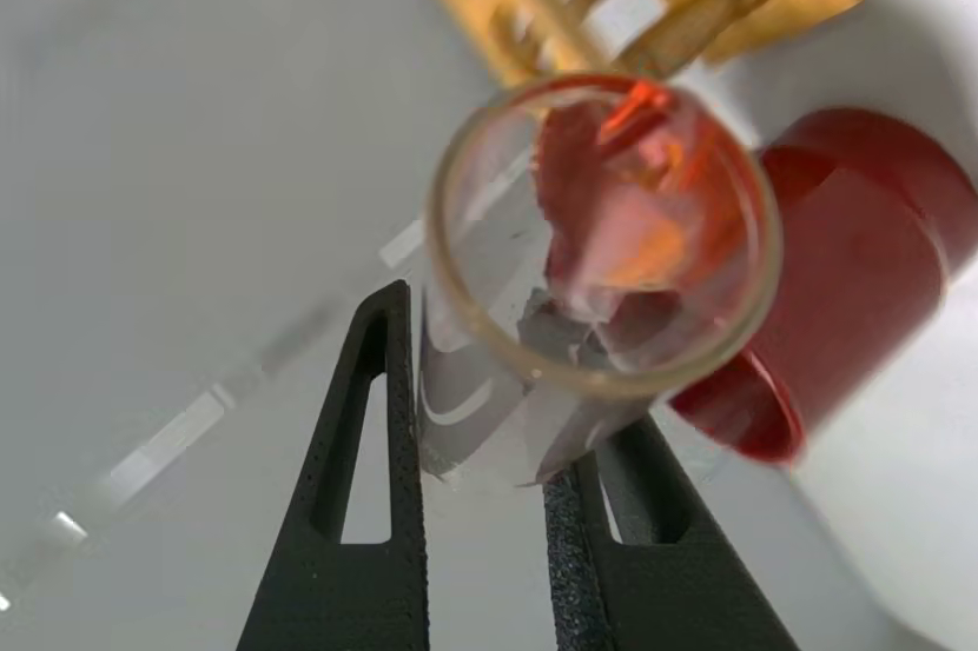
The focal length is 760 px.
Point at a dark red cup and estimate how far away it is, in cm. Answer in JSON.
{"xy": [847, 273], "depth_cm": 20.8}
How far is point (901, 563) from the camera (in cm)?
42.5
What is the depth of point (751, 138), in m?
0.283
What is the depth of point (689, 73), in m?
0.285
